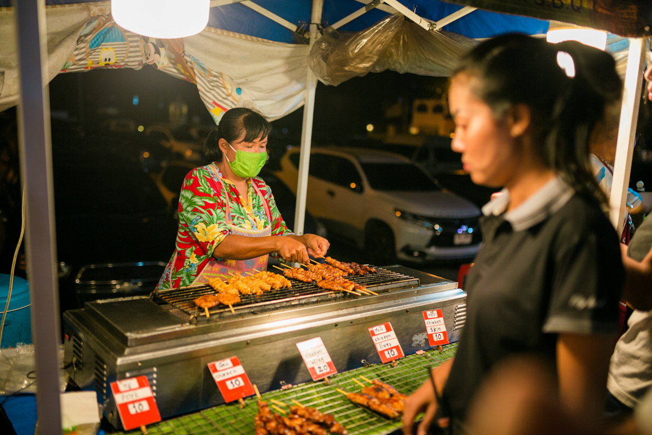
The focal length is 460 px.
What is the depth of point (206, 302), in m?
2.557
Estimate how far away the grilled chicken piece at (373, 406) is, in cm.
231.4
